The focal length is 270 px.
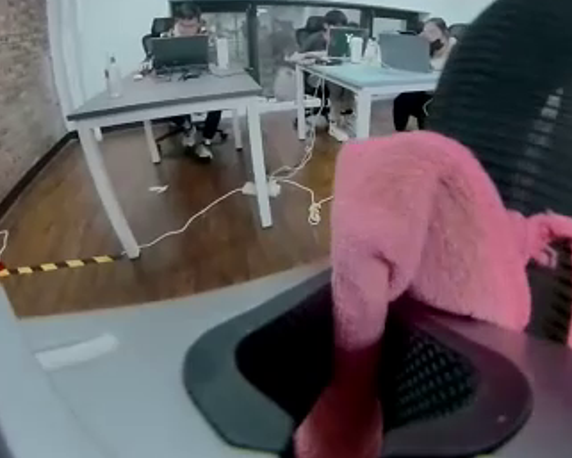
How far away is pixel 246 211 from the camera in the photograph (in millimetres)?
1642

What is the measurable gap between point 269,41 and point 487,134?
344.6 cm

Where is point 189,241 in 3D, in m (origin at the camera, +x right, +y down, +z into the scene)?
(-0.500, 0.077, 1.484)

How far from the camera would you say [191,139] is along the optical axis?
2207mm

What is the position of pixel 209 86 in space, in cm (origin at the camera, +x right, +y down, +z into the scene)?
(-36.9, -59.8, 110.1)

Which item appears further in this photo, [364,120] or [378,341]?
[364,120]

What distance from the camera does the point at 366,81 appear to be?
1.129 metres

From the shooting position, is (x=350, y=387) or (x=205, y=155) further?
(x=205, y=155)

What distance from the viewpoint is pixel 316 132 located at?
2.488 metres

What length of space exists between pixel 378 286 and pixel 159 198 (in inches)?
75.98

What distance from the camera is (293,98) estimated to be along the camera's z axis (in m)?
3.204

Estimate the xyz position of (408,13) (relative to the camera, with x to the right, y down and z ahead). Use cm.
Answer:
(157.1, -290.3, 259.9)

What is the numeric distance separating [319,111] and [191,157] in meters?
1.316

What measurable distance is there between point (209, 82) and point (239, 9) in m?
2.144

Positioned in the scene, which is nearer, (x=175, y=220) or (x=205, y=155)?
(x=175, y=220)

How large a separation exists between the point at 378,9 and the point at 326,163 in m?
2.526

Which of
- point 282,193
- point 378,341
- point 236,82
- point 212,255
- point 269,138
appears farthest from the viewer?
point 269,138

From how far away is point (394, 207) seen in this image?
78 mm

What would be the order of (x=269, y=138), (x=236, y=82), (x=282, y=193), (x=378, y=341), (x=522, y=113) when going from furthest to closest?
(x=269, y=138) → (x=282, y=193) → (x=236, y=82) → (x=378, y=341) → (x=522, y=113)

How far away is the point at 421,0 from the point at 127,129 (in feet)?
13.590

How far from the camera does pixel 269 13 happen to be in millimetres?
2505

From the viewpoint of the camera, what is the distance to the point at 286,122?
278.0 cm

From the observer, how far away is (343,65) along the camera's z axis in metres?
1.519
